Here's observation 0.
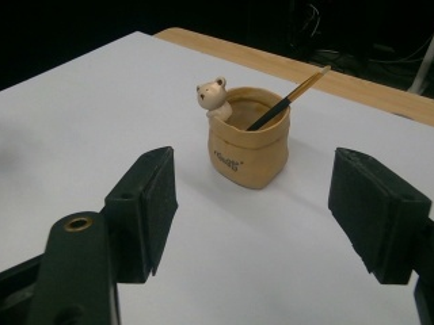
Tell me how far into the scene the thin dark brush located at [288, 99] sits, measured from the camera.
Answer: 10.4 inches.
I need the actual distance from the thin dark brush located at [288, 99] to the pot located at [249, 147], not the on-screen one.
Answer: 2.2 inches.
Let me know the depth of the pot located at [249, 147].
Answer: 10.3 inches.
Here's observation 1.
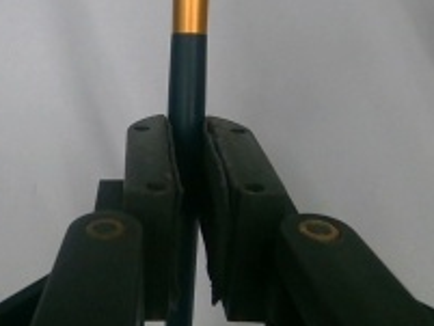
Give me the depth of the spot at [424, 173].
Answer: 6.5 inches.
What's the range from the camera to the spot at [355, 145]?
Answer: 6.5 inches.
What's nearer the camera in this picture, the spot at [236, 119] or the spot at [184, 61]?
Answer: The spot at [184, 61].
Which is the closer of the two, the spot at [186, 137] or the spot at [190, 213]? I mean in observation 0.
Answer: The spot at [190, 213].
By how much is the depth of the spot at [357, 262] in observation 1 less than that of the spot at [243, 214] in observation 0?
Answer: 8.6 inches.
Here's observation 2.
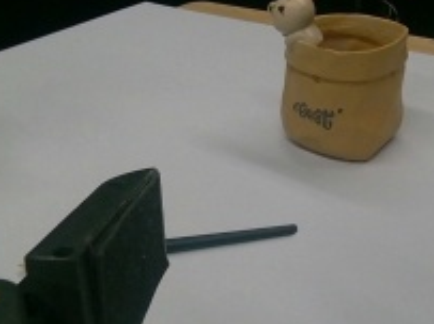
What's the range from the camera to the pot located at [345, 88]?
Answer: 10.8 inches.
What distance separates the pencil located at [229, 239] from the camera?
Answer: 10.1 inches.
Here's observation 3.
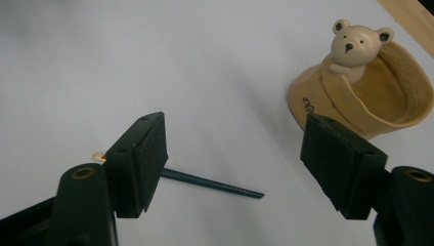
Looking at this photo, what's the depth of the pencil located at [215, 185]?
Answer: 7.6 inches.
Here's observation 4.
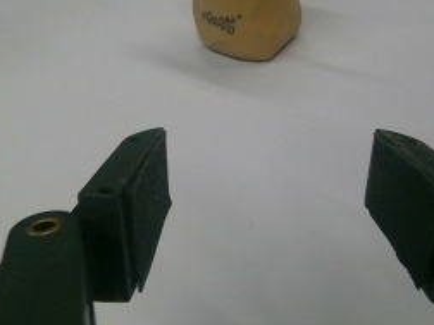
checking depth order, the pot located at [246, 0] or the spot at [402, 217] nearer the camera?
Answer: The spot at [402, 217].
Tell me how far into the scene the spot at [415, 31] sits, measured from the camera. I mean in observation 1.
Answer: 6.7 inches.
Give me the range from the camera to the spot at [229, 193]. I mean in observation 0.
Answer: 12.1 inches.
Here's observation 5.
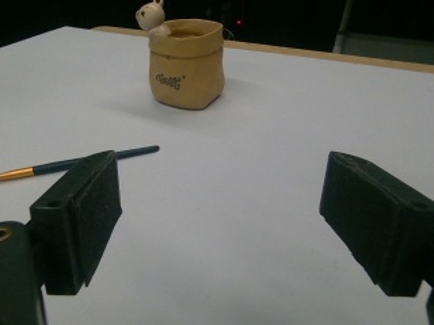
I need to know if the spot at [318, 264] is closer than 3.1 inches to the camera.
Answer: No.
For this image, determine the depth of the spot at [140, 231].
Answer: 7.7 inches.
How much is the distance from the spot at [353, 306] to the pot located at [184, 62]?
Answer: 9.4 inches.
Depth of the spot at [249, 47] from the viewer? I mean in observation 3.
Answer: 9.8 inches.
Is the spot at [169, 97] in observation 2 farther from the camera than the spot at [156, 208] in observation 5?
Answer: Yes.
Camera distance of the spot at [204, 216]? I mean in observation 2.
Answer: 11.1 inches.
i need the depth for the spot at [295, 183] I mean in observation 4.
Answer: 8.1 inches.
